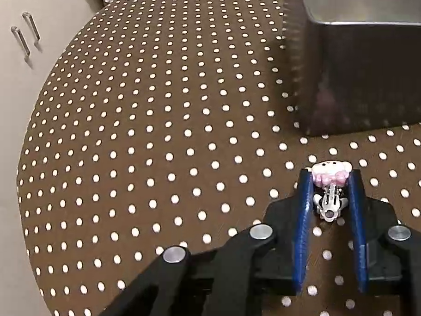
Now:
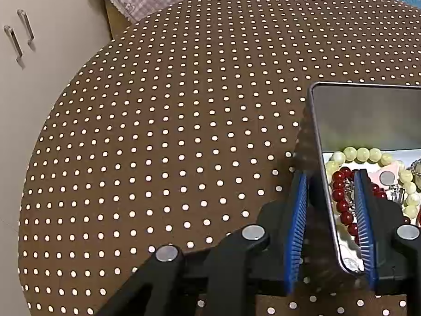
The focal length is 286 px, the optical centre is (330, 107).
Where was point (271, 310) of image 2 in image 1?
[260, 155]
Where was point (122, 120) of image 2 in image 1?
[133, 38]
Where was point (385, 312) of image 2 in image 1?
[382, 159]
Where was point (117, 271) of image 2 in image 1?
[114, 141]
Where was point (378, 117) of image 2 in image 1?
out of view
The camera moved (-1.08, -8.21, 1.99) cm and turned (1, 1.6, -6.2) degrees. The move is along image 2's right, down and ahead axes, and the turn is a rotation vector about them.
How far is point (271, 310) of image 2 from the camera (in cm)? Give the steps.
In image 1: (260, 155)
Lens distortion: too large to triangulate
Depth: about 11.7 cm
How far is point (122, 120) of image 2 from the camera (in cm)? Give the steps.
In image 1: (133, 38)
Lens distortion: too large to triangulate
Depth: about 16.9 cm
